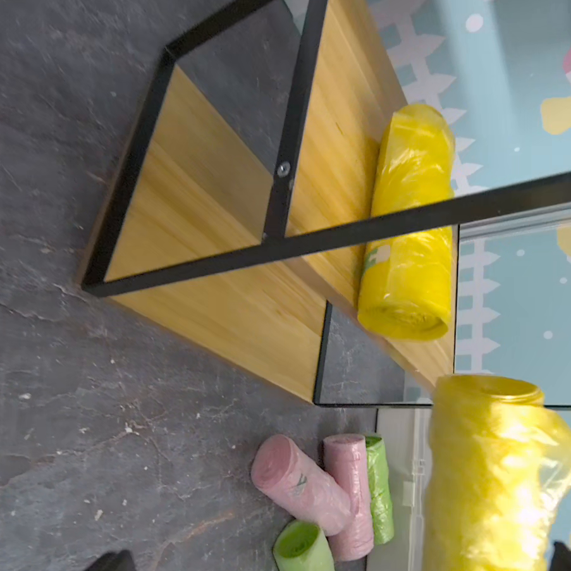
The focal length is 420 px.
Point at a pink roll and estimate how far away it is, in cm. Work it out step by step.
Pixel: (285, 472)
Endpoints: (283, 507), (320, 468)
Size in pixels = sqrt((320 - 283)**2 + (507 - 468)**2) = 54 px
Actual size ~ 5.1 cm
Depth = focal length * actual size / size in pixels = 420 * 5.1 / 54 = 39.7 cm
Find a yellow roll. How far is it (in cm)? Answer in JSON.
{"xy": [508, 456], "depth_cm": 16.8}
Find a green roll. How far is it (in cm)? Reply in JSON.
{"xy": [301, 548], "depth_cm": 43.3}
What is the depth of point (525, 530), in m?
0.169
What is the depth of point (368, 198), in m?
0.273
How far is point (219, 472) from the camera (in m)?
0.382
